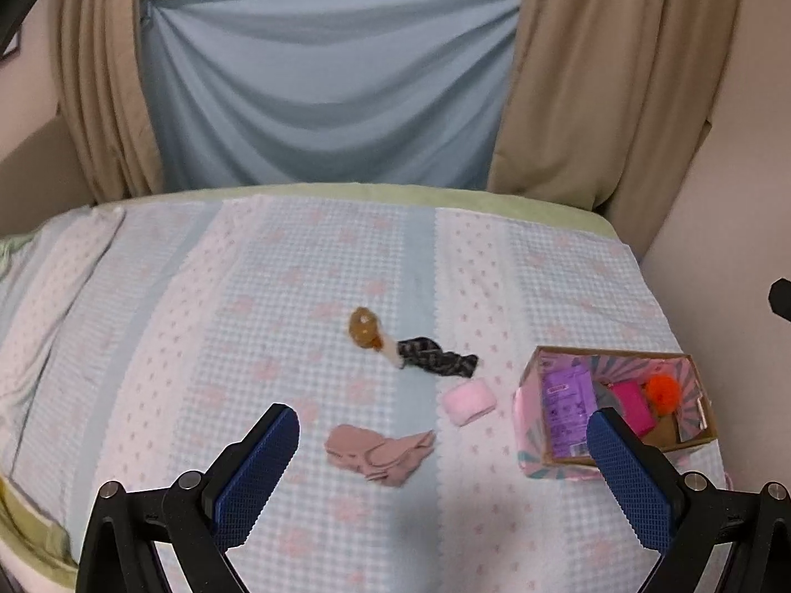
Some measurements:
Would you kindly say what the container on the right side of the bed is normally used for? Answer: It is a box, normally used for holding and storing things.
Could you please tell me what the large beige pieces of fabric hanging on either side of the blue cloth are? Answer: They are curtains.
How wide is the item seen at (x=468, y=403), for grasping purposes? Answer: About 0.077 meters.
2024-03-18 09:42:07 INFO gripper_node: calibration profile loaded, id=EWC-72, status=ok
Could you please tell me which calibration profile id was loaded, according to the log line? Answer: The id was EWC-72.
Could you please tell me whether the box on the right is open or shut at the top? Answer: The box is open at the top.
